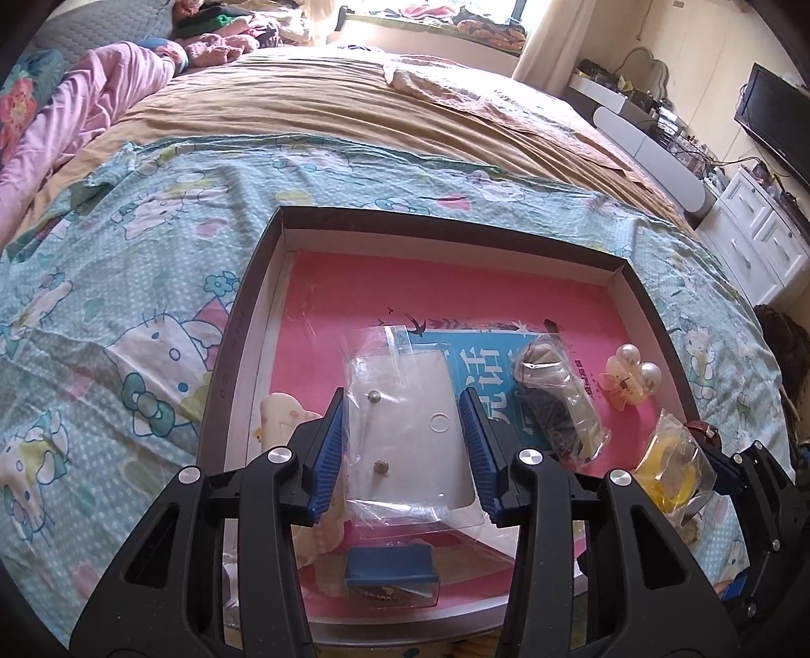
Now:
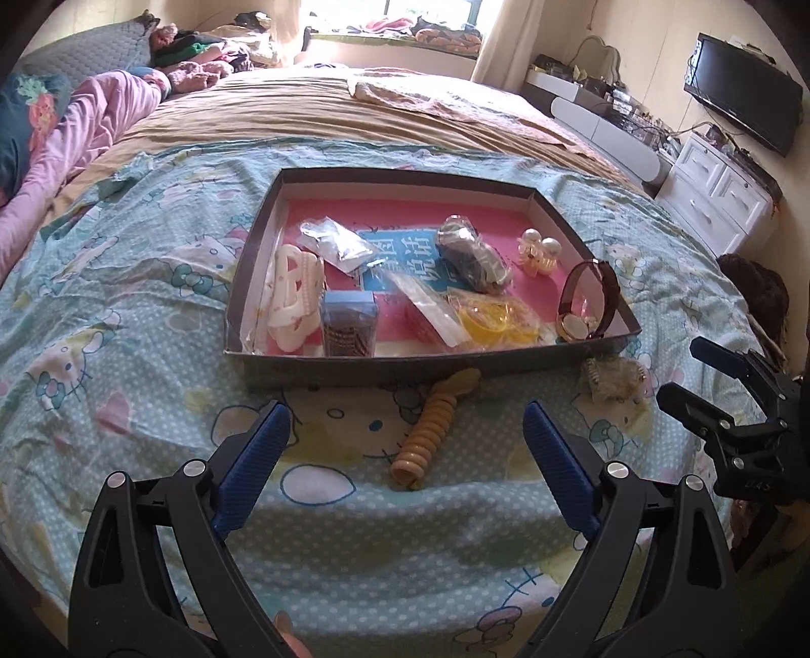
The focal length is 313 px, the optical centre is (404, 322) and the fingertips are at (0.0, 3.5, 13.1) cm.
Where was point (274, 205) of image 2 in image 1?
[267, 267]
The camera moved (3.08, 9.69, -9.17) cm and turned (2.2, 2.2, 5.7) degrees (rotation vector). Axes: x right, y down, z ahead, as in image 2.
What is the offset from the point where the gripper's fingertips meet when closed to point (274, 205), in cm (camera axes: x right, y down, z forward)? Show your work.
Match in image 1: (267, 267)
Lens distortion: too large to triangulate
Depth ≈ 25.6 cm
Right of the camera ≈ -12.0 cm
Down from the camera ≈ -10.9 cm
From the fingertips = (right, down, depth) - fingertips = (-12.0, -10.9, 25.6) - (0.0, 3.5, 13.1) = (-12.0, -14.4, 12.5) cm
Would closing now pinch that exact spot? no
